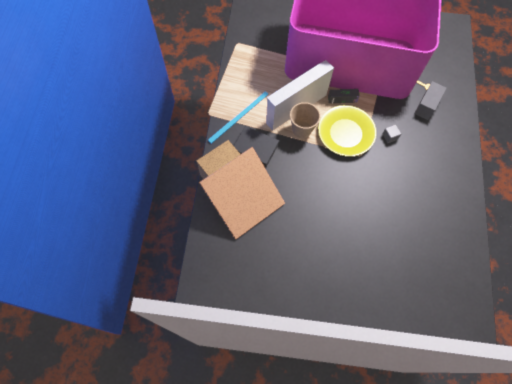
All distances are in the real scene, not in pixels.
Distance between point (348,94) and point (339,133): 107 millimeters
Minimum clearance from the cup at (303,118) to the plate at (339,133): 12 millimeters
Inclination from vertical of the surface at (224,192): 55°
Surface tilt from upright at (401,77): 0°
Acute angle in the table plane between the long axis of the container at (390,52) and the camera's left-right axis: 12°
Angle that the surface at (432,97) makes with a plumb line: 89°
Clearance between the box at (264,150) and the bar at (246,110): 32 millimeters
